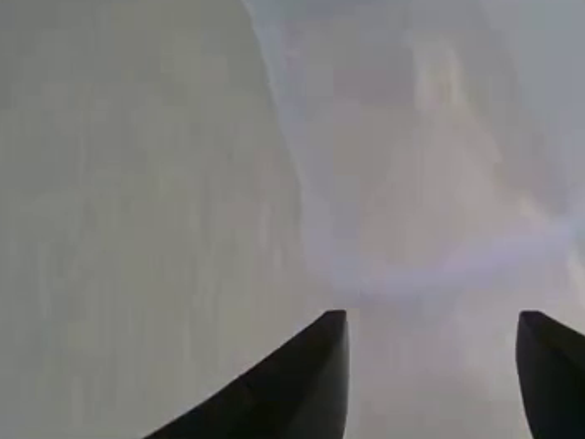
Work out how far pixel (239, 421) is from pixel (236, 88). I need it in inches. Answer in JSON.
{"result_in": 11.5}
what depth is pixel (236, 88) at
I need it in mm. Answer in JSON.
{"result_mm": 334}
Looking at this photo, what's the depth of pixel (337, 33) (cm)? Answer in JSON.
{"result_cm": 32.6}
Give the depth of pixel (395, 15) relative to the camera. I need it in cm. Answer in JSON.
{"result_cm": 31.8}
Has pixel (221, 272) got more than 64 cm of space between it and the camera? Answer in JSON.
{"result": false}
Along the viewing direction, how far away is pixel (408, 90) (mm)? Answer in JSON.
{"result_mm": 302}
